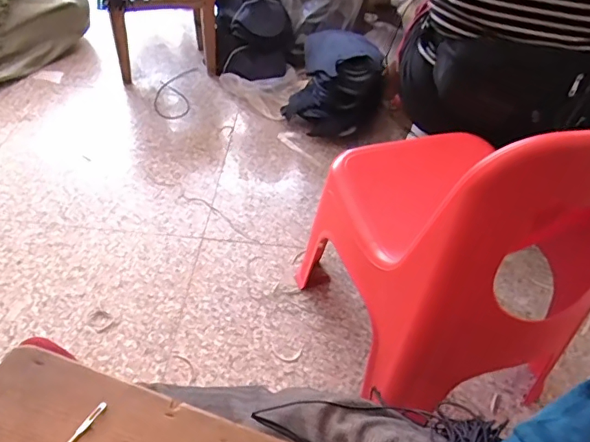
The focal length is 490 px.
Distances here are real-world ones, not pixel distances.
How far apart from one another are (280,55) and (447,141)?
94.9 centimetres

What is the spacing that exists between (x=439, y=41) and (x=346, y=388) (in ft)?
2.20

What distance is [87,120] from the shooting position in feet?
4.76

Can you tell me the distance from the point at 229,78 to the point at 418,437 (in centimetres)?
133.6

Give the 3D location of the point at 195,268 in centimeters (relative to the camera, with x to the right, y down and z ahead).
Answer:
(-21.5, 10.1, 105.5)

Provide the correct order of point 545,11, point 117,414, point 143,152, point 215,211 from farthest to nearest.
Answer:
point 143,152 → point 215,211 → point 545,11 → point 117,414

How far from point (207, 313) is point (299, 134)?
0.67 m

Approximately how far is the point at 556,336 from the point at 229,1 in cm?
151.3

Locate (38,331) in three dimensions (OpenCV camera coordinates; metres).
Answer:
(-0.486, 0.209, 0.924)

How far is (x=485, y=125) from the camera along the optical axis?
3.243 ft

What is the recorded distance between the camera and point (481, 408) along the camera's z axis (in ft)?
2.84

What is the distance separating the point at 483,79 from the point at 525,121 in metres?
0.11

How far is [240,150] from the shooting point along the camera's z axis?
1.37 m

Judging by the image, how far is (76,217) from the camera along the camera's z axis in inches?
45.08

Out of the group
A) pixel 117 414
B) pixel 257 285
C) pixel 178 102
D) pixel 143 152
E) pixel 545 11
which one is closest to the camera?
pixel 117 414

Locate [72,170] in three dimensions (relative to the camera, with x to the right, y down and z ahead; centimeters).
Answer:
(-57.7, -13.1, 126.7)

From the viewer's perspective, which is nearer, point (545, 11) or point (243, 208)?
point (545, 11)

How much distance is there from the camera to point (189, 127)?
1449 millimetres

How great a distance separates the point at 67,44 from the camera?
167.1 centimetres

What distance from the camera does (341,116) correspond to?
4.715ft

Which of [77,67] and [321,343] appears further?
[77,67]

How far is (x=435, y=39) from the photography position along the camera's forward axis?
0.95 meters

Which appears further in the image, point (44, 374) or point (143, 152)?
point (143, 152)
